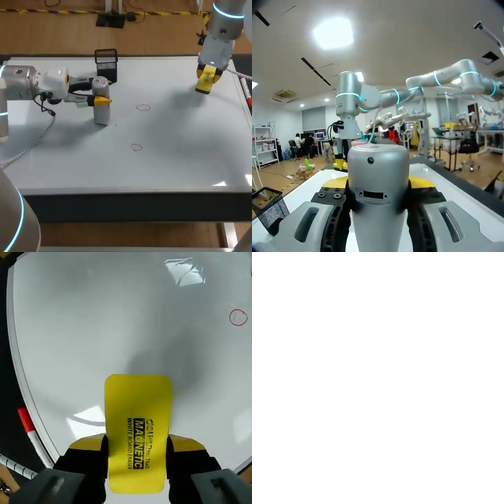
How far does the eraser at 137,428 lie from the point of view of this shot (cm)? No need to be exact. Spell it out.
ten centimetres
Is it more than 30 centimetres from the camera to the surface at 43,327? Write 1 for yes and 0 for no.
0
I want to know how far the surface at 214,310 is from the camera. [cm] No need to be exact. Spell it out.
eighteen centimetres
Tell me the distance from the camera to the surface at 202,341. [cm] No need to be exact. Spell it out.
eighteen centimetres
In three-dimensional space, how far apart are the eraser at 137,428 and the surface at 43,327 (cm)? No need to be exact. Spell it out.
eighteen centimetres
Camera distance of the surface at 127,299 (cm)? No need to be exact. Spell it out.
eighteen centimetres
